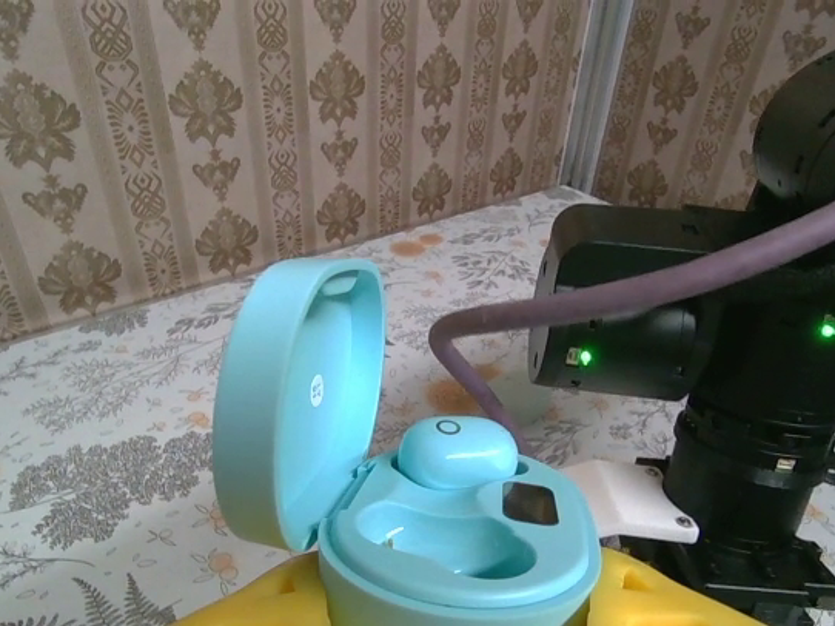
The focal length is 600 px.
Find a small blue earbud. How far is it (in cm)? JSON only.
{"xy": [449, 454], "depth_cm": 9.9}
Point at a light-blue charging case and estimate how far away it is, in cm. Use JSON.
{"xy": [459, 589], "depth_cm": 7.0}
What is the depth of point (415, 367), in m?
0.513
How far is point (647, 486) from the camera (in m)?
0.271
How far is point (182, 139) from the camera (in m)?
0.547
